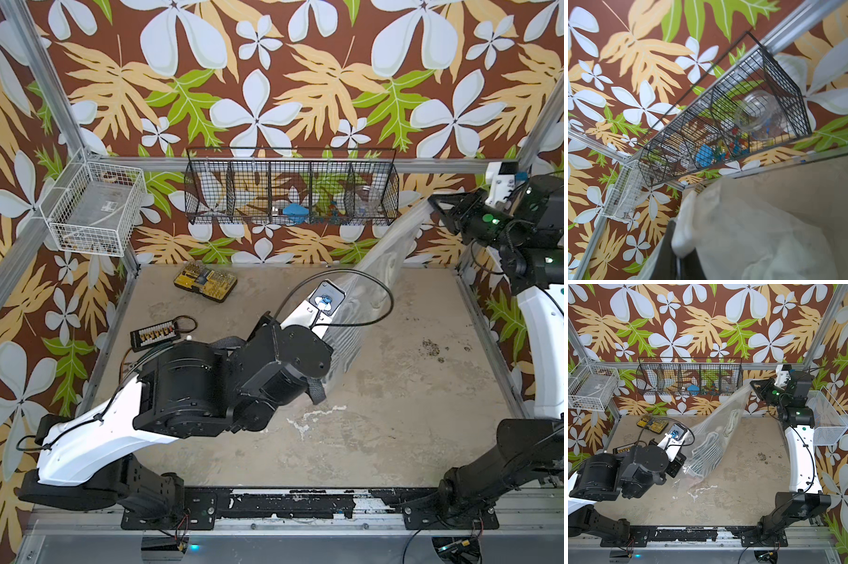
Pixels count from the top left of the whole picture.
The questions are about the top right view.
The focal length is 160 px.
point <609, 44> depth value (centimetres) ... 33
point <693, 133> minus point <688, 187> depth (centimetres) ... -44
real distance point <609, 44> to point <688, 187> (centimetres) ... 85
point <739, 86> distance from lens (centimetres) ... 40
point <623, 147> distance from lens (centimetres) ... 76
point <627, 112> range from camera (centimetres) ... 52
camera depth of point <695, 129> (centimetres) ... 56
